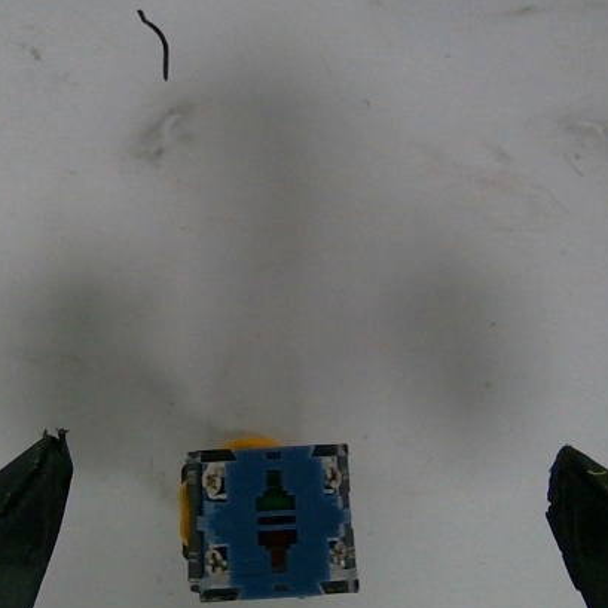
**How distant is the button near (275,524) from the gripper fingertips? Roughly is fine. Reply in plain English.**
The Euclidean distance from the gripper fingertips to the button near (275,524) is 3 centimeters.

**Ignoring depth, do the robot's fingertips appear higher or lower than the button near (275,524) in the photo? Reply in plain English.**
In the photo, the robot's fingertips appear higher than the button near (275,524).

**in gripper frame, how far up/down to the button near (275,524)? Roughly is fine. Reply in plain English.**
For the arm to point straight at the button near (275,524), its up/down shift in the end effector's frame is 3 centimeters down.

